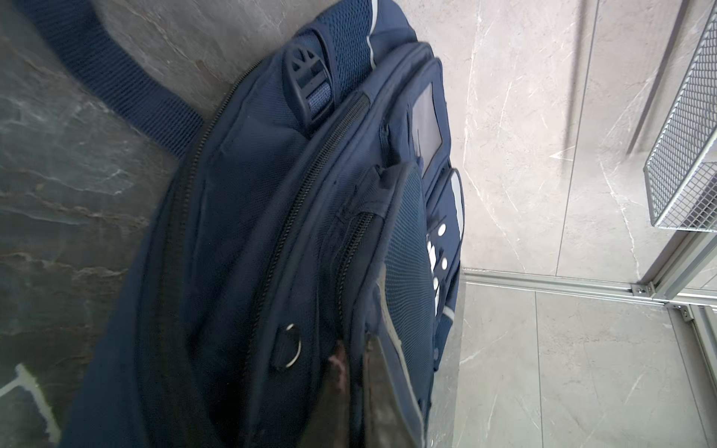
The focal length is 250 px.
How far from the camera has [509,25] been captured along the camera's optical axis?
0.987 feet

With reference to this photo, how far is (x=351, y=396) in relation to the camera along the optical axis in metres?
0.073

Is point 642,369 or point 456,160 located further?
point 642,369

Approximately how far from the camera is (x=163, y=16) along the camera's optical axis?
0.414ft

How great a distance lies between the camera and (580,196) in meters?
0.458

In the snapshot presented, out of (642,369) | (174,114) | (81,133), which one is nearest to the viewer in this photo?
(81,133)

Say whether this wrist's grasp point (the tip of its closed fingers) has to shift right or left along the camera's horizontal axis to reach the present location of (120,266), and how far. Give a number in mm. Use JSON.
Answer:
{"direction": "left", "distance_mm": 104}

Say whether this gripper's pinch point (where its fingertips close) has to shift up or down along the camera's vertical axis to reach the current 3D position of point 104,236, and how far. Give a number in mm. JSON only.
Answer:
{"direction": "up", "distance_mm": 41}

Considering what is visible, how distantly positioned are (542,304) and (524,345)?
11.9cm

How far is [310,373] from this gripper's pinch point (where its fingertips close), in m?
0.017

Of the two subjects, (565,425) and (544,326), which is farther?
(544,326)

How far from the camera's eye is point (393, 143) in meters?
0.169

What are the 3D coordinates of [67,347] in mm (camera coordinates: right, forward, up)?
(-112, 97, -49)

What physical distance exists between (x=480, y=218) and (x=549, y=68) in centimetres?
33.0

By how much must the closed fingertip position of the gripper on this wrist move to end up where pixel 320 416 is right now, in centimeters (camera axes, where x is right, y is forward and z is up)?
(-0.9, -2.9, 0.2)

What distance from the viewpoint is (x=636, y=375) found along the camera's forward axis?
1.803 feet

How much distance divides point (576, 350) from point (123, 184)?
879 millimetres

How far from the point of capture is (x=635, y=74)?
0.300m

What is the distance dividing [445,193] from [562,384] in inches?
25.69

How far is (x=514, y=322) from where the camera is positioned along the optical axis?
2.300ft

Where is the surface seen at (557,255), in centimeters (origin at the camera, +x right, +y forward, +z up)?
(49.1, 61.4, -9.8)

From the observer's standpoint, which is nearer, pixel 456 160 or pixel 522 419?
pixel 456 160

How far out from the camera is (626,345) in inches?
22.81

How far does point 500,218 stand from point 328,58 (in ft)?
1.794

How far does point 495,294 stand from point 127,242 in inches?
33.75

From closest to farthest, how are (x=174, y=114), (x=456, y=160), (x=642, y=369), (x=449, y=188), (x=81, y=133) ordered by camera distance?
(x=81, y=133), (x=174, y=114), (x=449, y=188), (x=456, y=160), (x=642, y=369)

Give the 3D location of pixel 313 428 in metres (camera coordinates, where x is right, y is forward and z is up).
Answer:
(-0.011, 0.062, -0.050)
